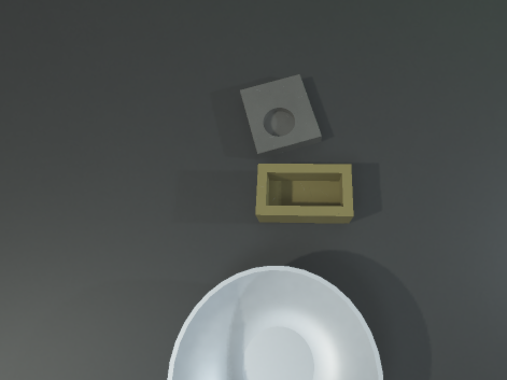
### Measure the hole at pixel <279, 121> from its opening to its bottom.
0.7 centimeters

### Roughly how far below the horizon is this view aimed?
73°

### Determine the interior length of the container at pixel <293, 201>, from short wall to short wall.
6.0 centimeters

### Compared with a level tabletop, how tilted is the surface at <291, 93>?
0°

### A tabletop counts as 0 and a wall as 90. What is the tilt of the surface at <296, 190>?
0°

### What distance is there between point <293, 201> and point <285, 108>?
8.7 centimeters

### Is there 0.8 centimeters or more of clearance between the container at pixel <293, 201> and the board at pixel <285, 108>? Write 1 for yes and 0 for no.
1

